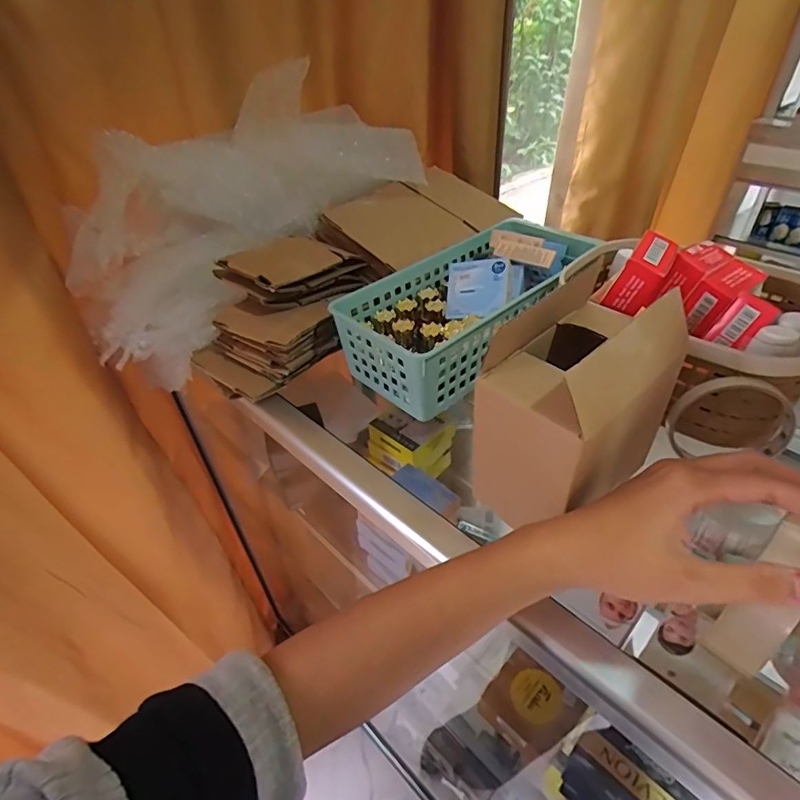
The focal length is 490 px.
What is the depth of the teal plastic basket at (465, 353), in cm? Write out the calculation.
Edges: (346, 362), (599, 242)
Physical size ≈ 30.9 cm
Size in pixels = √((599 - 346)² + (362 - 242)²) = 280 px
Distance = focal length × physical size / size in pixels = 490 × 30.9 / 280 = 54.1 cm
